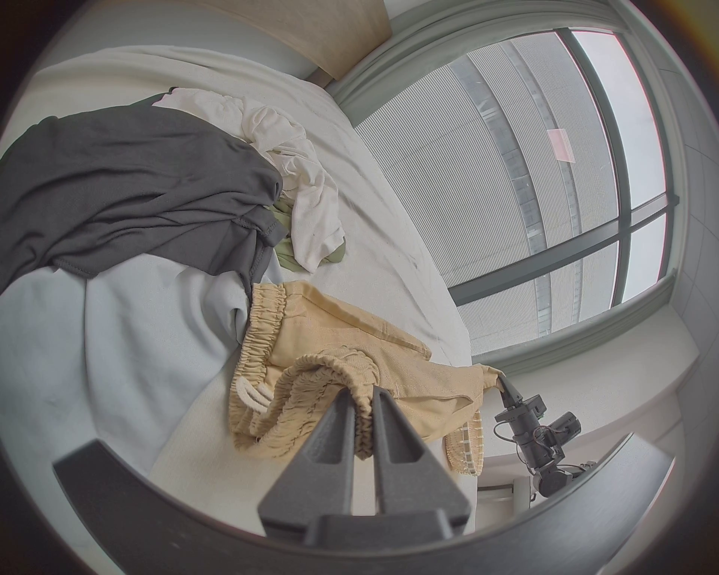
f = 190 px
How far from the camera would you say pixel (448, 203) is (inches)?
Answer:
approximately 44 in
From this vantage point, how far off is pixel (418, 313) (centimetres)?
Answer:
approximately 56 cm
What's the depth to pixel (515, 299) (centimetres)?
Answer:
approximately 128 cm
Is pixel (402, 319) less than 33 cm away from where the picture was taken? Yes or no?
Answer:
no
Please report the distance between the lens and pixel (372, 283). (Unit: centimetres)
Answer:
approximately 40 cm
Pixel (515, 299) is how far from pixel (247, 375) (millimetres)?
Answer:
approximately 1754 mm
